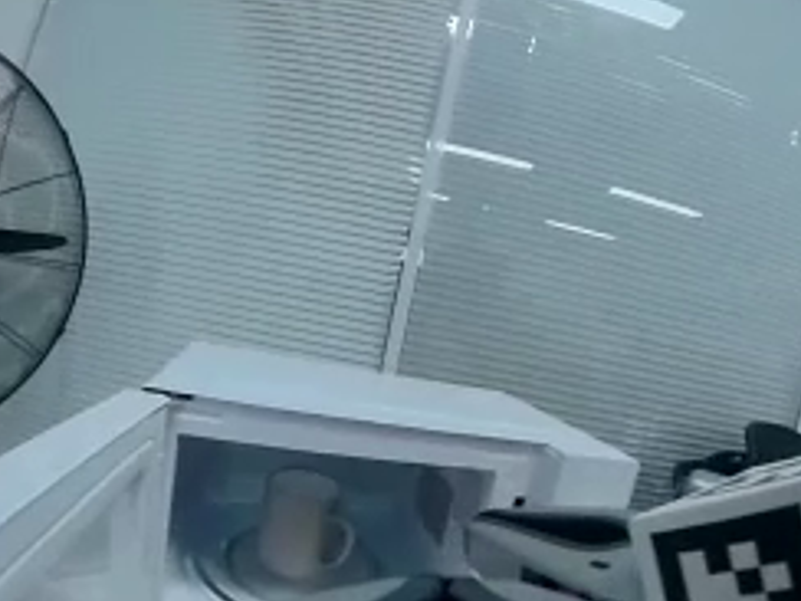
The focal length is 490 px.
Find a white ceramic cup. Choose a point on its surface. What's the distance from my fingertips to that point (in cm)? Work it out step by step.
Where the fingertips would meet: pixel (465, 570), depth: about 11.0 cm
White ceramic cup: pixel (306, 540), depth: about 47.1 cm
Forward = object depth - fingertip depth = 47.1 - 11.0 = 36.1 cm
Right of the fingertips: about -13.3 cm
Down from the fingertips: about 14.6 cm
Distance = sqrt(forward^2 + right^2 + down^2) = sqrt(36.1^2 + (-13.3)^2 + 14.6^2) = 41.1 cm
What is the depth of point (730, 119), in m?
1.082
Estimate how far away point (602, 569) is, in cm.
20.0
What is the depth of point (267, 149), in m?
1.028
